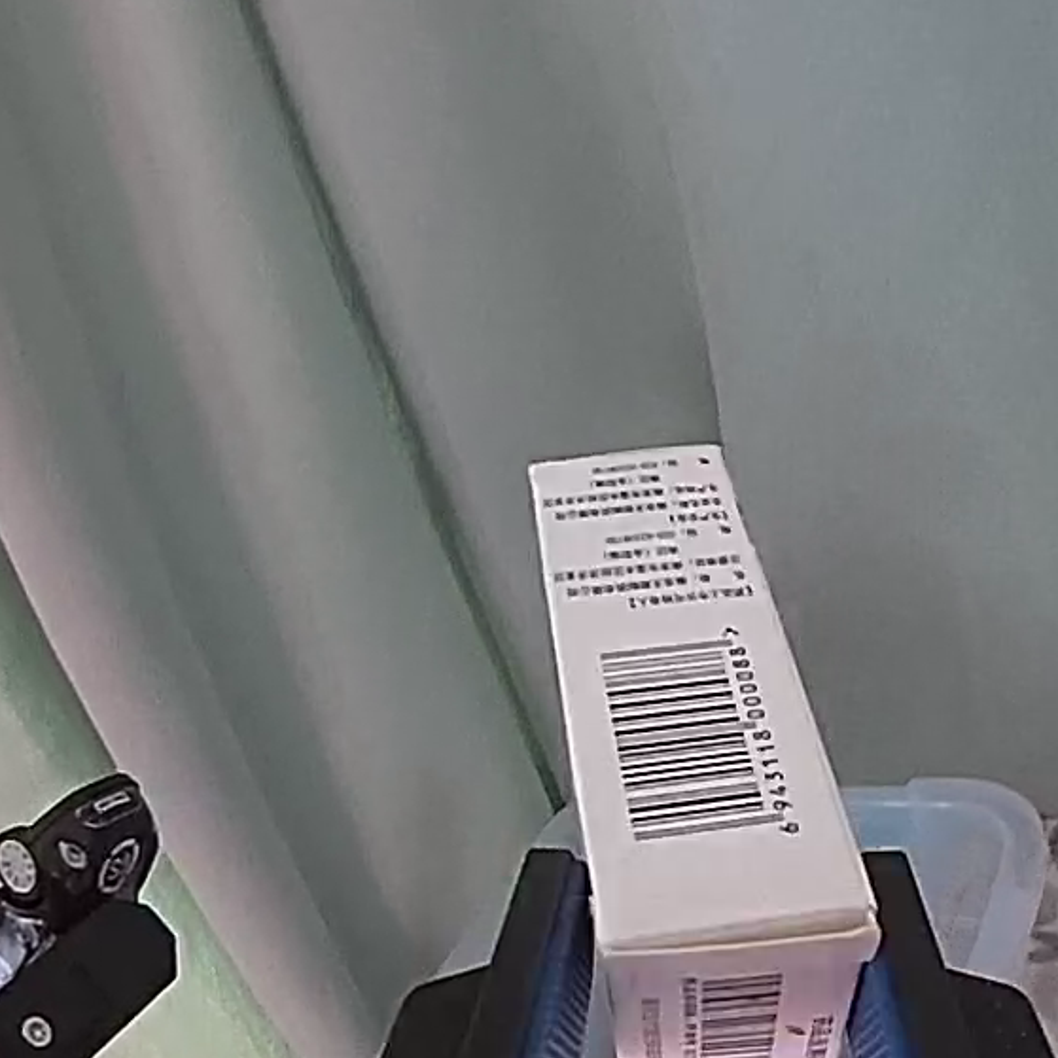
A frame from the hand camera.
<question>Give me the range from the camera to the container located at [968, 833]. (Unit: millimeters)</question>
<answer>Maybe 397 mm.</answer>
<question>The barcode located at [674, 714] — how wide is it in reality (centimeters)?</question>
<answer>The barcode located at [674, 714]: about 1.4 cm.</answer>
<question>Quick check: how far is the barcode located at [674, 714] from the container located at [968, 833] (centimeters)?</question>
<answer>Looks like 29.7 cm.</answer>
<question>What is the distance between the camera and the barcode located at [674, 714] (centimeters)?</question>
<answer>It's about 12.7 cm away.</answer>
